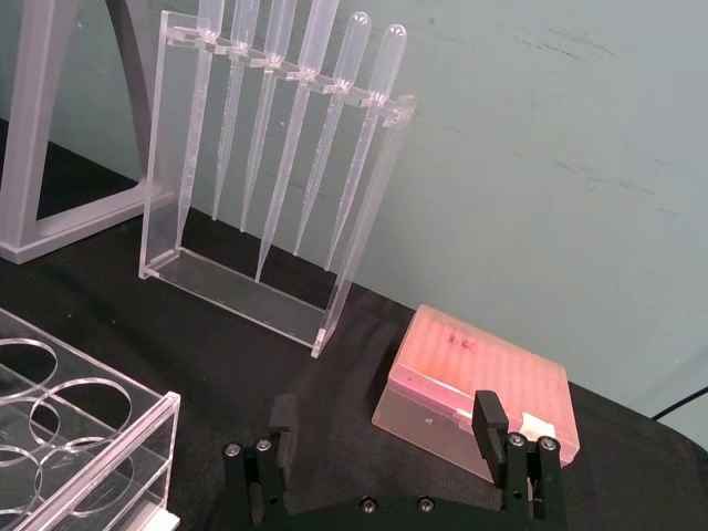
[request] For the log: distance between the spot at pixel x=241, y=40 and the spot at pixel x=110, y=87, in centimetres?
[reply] roughly 67.6 centimetres
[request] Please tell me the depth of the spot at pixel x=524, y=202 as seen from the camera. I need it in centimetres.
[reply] roughly 65.1 centimetres
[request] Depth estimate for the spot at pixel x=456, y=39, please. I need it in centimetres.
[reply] roughly 58.5 centimetres
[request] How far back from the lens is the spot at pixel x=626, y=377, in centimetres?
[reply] roughly 73.1 centimetres
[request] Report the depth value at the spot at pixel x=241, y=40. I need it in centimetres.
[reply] roughly 26.6 centimetres
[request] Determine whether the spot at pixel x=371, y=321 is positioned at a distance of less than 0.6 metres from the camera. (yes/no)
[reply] yes
